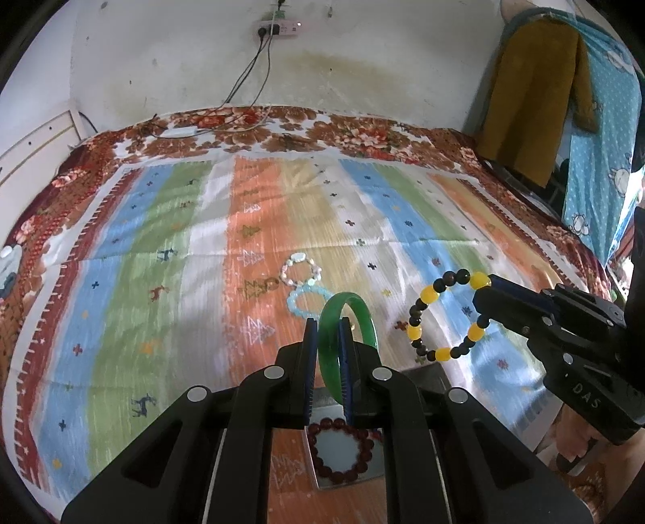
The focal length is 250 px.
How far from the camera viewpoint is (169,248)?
0.35m

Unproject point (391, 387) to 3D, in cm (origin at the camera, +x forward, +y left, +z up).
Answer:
(7.1, -2.0, -3.8)

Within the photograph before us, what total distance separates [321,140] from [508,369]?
2.848ft

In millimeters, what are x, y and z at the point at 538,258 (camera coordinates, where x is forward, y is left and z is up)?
(537, -629, 22)

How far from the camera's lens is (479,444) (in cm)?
4.3

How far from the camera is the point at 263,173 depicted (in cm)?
57.9

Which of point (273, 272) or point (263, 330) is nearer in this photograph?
point (263, 330)

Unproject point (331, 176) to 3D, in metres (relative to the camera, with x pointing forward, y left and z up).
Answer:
(0.622, -0.011, 0.237)

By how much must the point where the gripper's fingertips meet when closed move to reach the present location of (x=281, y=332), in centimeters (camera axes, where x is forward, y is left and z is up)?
(16.1, 5.5, -4.5)

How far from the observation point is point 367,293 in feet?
1.19

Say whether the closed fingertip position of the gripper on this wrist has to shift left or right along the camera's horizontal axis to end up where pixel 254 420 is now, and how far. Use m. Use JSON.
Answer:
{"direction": "left", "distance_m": 0.020}

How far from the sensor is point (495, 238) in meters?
0.57

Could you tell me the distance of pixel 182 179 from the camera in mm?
513

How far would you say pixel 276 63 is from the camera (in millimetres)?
735

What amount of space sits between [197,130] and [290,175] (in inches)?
19.47

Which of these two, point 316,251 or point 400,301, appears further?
point 316,251

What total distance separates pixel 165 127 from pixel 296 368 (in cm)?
105.3

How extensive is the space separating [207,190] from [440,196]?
64.6 cm

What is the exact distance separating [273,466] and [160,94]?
3.967 feet

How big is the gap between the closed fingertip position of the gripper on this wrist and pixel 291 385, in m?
0.06

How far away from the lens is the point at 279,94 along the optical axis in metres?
0.85

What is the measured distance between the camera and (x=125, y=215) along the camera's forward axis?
390 mm

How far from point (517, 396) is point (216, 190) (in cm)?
68.2

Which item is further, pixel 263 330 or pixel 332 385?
pixel 263 330

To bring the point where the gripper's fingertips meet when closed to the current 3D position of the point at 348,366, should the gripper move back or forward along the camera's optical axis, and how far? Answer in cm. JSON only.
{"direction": "back", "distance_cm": 4.7}

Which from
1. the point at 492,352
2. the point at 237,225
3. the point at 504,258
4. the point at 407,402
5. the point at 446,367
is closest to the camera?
the point at 407,402

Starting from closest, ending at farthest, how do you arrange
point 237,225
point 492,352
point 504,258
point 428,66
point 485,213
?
point 492,352 → point 237,225 → point 504,258 → point 485,213 → point 428,66
